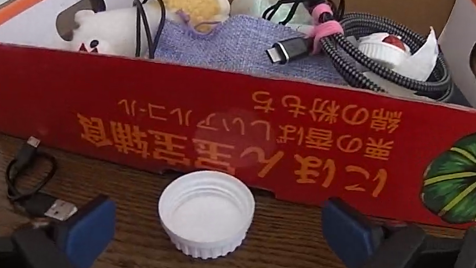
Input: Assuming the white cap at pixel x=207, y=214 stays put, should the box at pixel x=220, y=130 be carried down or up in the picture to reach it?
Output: down
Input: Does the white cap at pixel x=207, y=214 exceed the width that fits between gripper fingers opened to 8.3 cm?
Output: no
